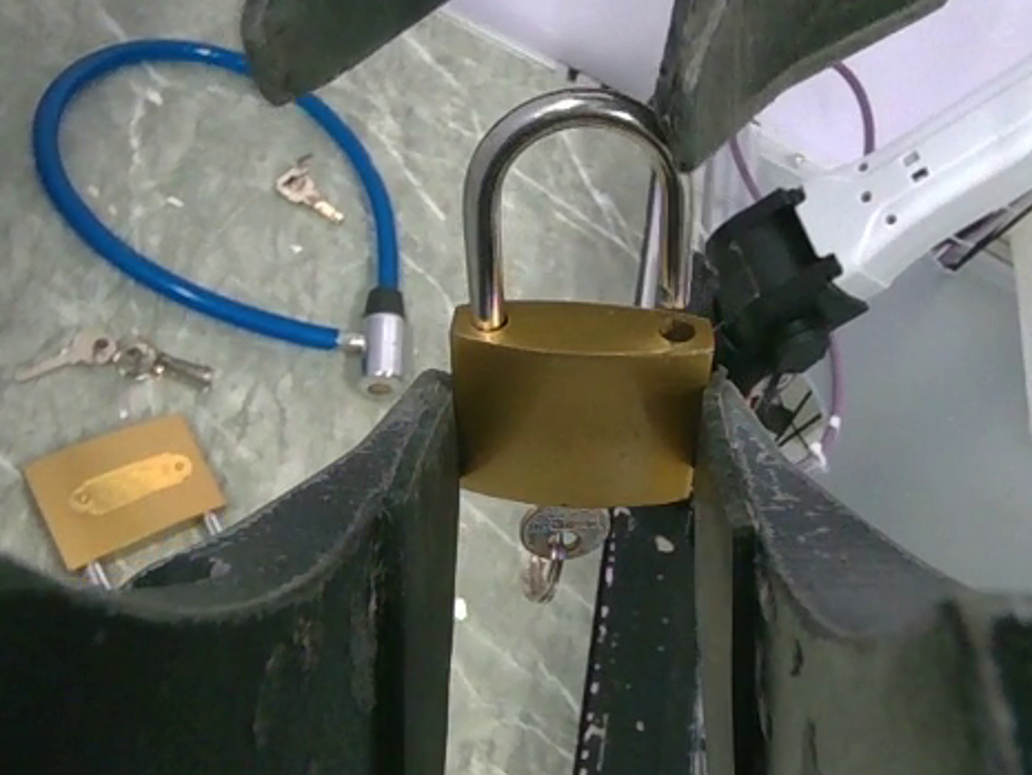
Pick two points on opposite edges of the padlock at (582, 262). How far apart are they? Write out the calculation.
Actual size: about 5.8 cm
Opposite edges: (582, 92), (582, 507)
Size in the image = 507 - 92 = 415 px
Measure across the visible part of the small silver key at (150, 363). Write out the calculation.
Actual size: about 4.3 cm
Opposite edges: (119, 350), (204, 388)
Size in the image = sqrt((204 - 119)^2 + (388 - 350)^2) = 93 px
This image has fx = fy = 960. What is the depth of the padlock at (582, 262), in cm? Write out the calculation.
Depth = focal length * actual size / size in the image = 960 * 5.8 / 415 = 13.4 cm
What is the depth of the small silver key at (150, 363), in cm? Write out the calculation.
Depth = focal length * actual size / size in the image = 960 * 4.3 / 93 = 44.4 cm
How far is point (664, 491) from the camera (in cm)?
13.9
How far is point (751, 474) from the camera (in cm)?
10.1
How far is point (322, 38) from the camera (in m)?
0.136
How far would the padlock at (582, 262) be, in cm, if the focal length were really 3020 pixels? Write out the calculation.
Depth = focal length * actual size / size in the image = 3020 * 5.8 / 415 = 42.2 cm
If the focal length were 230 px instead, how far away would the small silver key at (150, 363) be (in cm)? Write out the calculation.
Depth = focal length * actual size / size in the image = 230 * 4.3 / 93 = 10.6 cm
